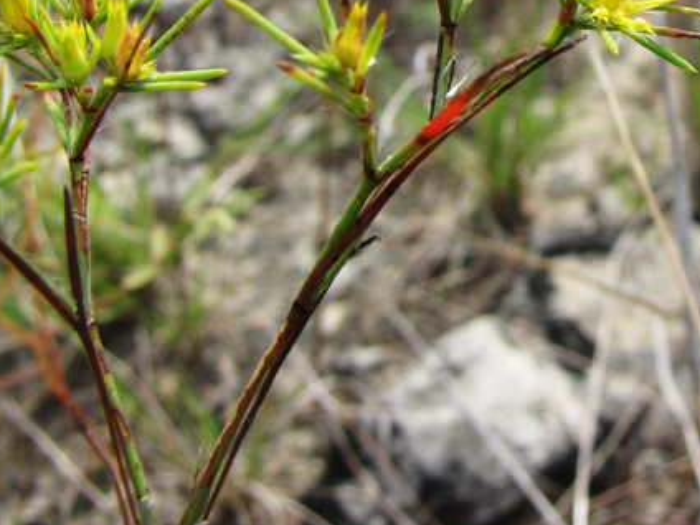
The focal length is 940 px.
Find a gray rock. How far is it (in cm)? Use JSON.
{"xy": [456, 433], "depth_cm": 34.5}
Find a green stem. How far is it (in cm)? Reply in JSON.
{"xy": [104, 370], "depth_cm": 11.9}
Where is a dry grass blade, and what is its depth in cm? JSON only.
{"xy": [699, 322], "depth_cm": 22.1}
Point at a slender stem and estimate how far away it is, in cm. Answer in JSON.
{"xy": [312, 297], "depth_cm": 11.6}
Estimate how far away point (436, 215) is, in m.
0.437
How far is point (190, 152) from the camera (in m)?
0.465
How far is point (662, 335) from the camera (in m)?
0.354
